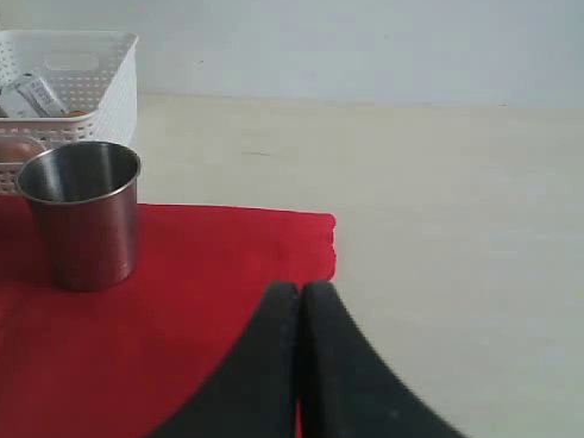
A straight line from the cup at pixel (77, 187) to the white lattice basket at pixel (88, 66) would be 10 inches long.
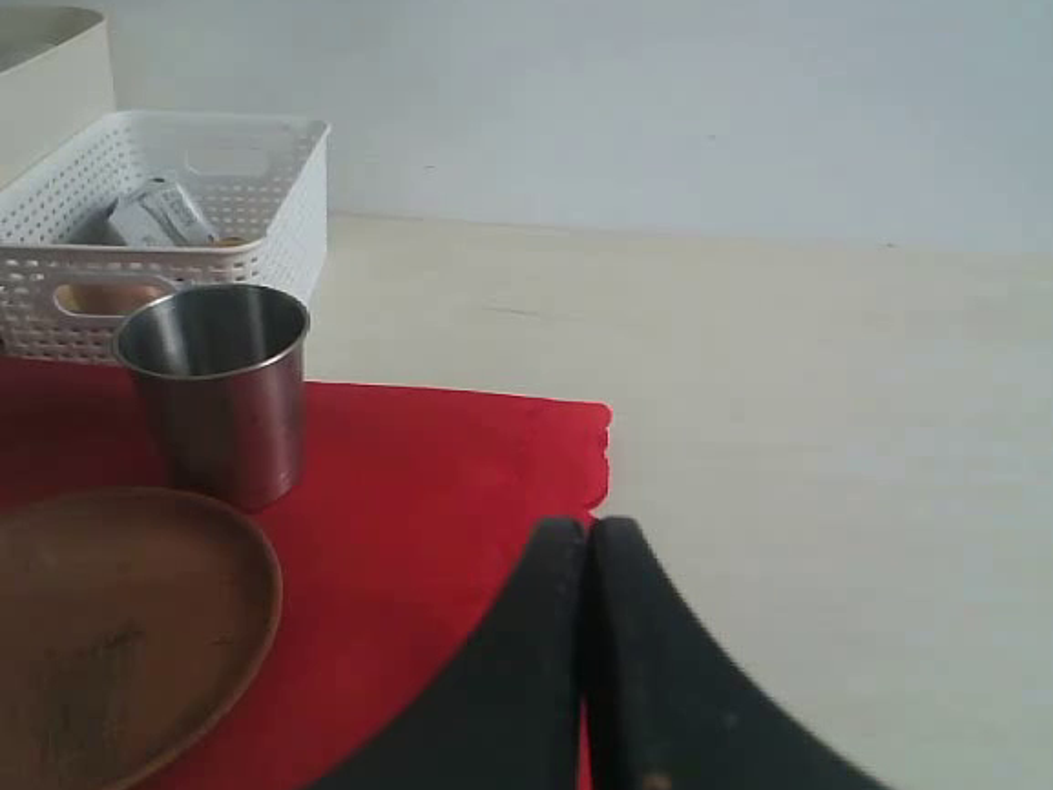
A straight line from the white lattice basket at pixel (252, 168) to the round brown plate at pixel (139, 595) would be 14 inches long.
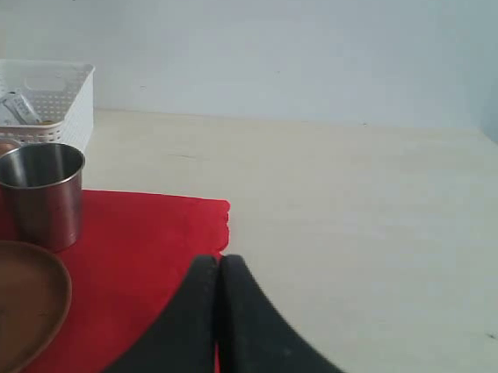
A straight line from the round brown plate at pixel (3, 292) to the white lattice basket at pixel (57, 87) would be 14 inches long.
